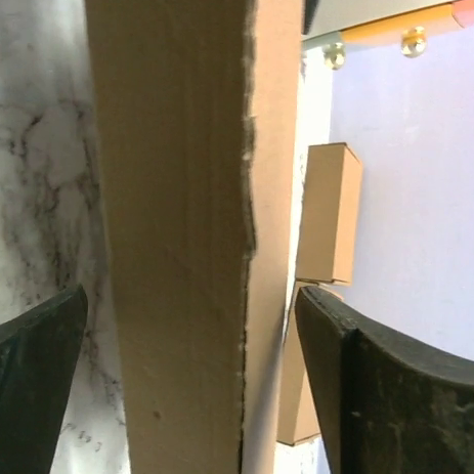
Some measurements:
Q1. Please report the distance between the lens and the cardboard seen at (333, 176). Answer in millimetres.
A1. around 521 mm

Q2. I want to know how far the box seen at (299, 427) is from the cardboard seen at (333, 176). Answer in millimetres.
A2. around 317 mm

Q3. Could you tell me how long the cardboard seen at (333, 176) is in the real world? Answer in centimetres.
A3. around 18.1 cm

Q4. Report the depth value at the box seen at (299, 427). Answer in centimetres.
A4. around 49.1 cm

